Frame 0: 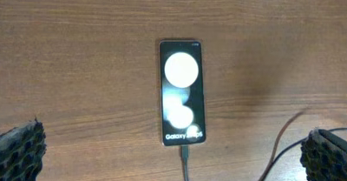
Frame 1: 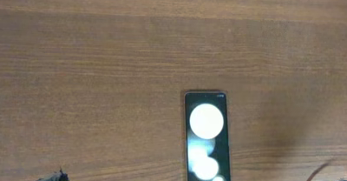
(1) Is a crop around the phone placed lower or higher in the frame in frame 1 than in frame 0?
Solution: lower
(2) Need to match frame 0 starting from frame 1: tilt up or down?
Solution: down
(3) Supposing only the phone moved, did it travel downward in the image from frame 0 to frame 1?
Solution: yes
